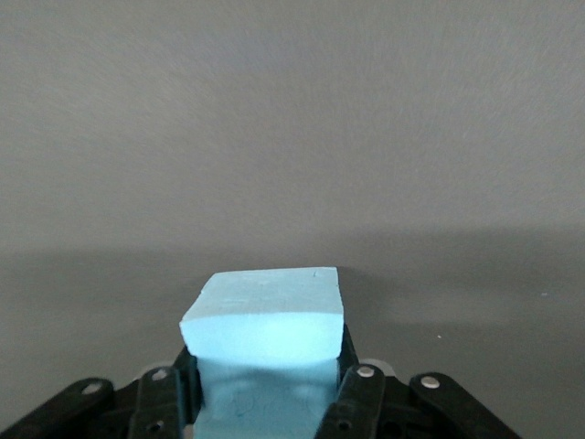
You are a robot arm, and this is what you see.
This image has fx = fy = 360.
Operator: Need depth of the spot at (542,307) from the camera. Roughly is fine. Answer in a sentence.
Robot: Along the camera's viewing axis, the spot at (542,307) is 186 mm out.
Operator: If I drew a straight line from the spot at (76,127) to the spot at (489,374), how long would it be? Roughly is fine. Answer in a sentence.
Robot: The vector from the spot at (76,127) to the spot at (489,374) has a length of 258 mm.
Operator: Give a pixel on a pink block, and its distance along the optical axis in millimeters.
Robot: The camera can't see the pink block from here.
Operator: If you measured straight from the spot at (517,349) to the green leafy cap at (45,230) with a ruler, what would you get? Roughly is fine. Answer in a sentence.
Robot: No green leafy cap in view, so I can't say.
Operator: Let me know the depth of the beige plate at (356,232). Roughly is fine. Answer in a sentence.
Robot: I can't find the beige plate in this picture.
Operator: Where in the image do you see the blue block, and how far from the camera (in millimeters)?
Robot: (266,315), 127 mm
